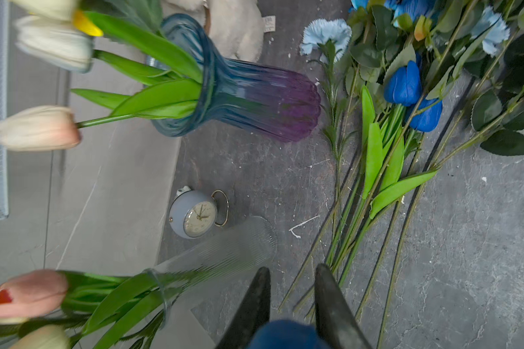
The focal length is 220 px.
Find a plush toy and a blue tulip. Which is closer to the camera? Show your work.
Plush toy: at (223, 7), depth ≈ 34.6 cm
Blue tulip: at (402, 92), depth ≈ 24.2 cm
Compare the depths: 24.2 < 34.6
Answer: blue tulip
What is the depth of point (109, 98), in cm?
19.3
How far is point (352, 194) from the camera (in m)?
0.335
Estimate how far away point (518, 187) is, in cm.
23.9
